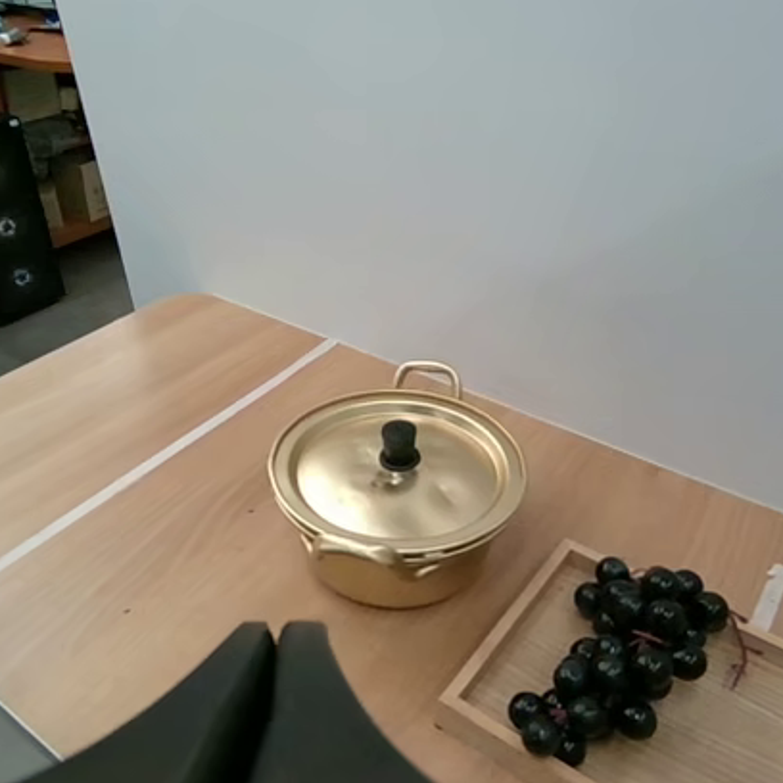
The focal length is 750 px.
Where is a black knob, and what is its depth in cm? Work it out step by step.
Location: (400, 455)
Opposite edges: (400, 421), (400, 471)
Apparent size = 471 − 421 = 50 px
Real size ≈ 3.3 cm
Depth = focal length × real size ÷ apparent size = 750 × 3.3 ÷ 50 = 49.5 cm
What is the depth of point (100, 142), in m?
0.817
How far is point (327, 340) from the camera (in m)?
0.775
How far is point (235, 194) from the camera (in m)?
0.741
